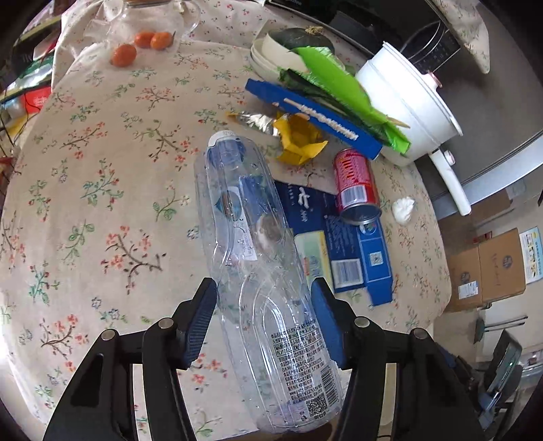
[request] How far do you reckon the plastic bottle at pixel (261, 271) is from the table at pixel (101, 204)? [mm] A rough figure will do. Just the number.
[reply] 151
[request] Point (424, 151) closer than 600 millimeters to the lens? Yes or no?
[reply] Yes.
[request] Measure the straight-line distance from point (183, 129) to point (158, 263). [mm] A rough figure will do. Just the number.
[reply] 144
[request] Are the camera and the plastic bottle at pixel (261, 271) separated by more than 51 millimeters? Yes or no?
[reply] Yes.
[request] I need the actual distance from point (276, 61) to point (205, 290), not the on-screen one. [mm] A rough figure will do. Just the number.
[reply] 320
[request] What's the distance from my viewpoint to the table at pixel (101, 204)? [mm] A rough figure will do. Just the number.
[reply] 140
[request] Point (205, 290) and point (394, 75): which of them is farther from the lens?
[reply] point (394, 75)
